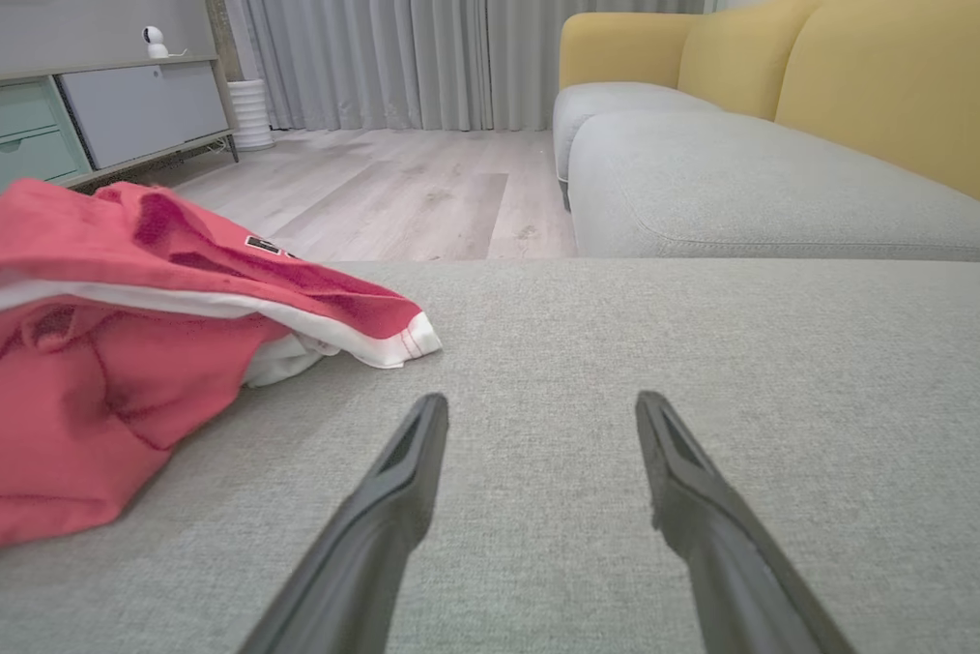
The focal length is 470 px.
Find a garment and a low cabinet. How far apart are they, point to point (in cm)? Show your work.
Garment: at (94, 339), depth ≈ 18.0 cm
Low cabinet: at (67, 116), depth ≈ 150.7 cm
Difference in the image plane ≈ 166.7 cm
Depth difference = 150.7 − 18.0 = 132.7 cm
Total distance = √(difference in the image plane² + depth difference²) = √(166.7² + 132.7²) = 213.1 cm
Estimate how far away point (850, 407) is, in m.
0.215
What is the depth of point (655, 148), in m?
0.858
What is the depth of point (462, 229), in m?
1.576
